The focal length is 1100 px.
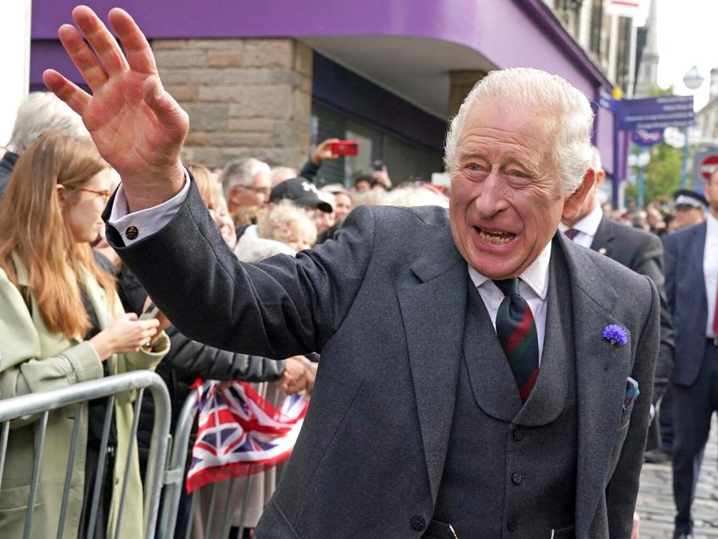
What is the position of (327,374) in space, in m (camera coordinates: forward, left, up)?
(2.49, 0.07, -0.24)

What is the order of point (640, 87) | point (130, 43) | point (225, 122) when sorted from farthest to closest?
point (640, 87), point (225, 122), point (130, 43)

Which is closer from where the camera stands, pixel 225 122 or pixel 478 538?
pixel 478 538

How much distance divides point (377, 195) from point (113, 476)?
3.04 m

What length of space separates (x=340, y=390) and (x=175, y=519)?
6.87ft

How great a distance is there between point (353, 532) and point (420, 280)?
60 cm

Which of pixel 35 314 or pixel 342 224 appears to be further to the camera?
pixel 35 314

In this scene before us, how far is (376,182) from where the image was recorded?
10.8 metres

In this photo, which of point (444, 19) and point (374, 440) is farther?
point (444, 19)

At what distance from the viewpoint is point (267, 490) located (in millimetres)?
4913

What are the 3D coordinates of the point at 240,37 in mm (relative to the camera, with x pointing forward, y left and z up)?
(12032, 1305, 2549)

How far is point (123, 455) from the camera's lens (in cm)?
395

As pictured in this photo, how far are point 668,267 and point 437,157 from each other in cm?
1389

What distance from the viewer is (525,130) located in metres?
2.54

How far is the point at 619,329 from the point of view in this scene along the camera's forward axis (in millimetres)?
2717

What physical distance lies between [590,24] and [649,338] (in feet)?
83.7

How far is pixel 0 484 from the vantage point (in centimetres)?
341

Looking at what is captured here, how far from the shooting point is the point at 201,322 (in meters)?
2.27

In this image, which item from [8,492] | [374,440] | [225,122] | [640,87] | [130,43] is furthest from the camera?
[640,87]

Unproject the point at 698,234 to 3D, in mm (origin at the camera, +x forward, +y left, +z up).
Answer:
(7697, -2373, 244)

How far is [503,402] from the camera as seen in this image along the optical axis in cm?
252

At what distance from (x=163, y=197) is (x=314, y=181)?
429 inches

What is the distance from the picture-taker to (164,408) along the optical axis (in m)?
4.04
